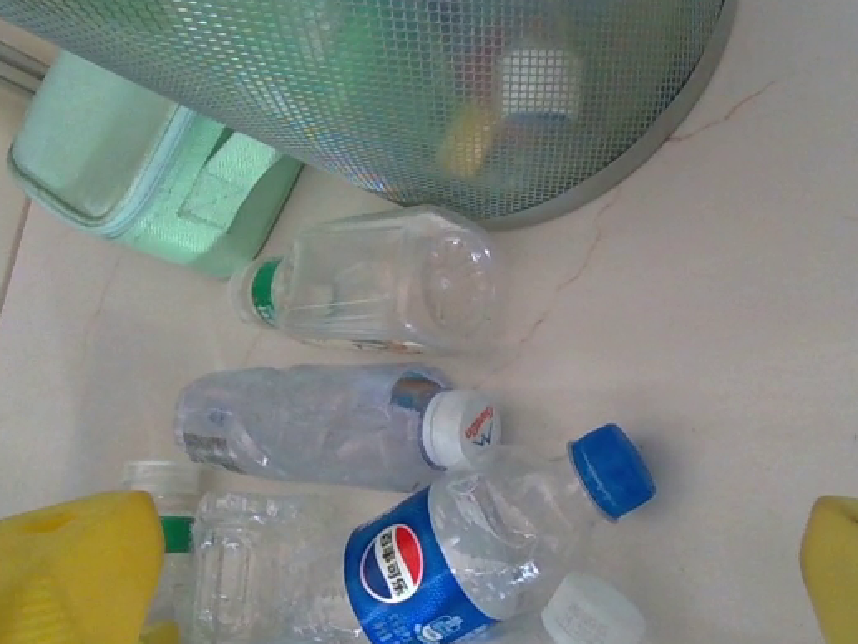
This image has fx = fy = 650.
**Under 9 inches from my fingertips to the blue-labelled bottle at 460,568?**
yes

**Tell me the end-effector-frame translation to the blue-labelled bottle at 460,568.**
left 0.3 inches, then down 4.4 inches, then forward 3.4 inches

